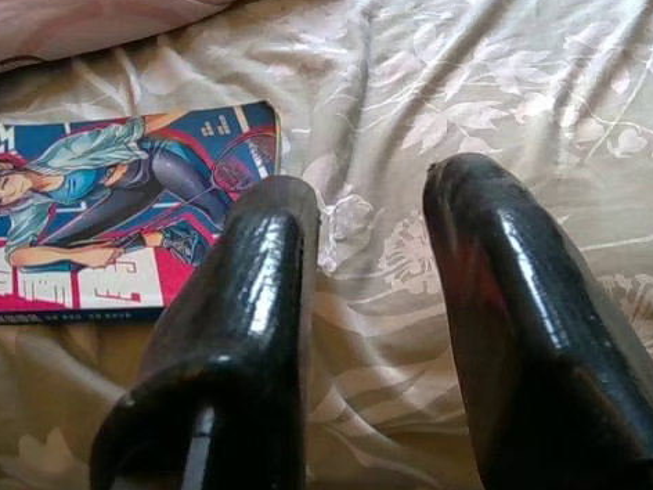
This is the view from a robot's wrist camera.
Measured from the camera, pixel x=393, y=463 is 29.9 centimeters away.
The distance separating pixel x=393, y=463 and the magazine located at x=80, y=216 is roughly 23.0 centimeters.
From the lens, pixel x=408, y=49 is about 42.9 centimeters away.
The magazine located at x=80, y=216 appears at a camera distance of 33.8 centimeters.
The distance of pixel x=442, y=21 from pixel x=365, y=229 is about 21.8 centimeters.
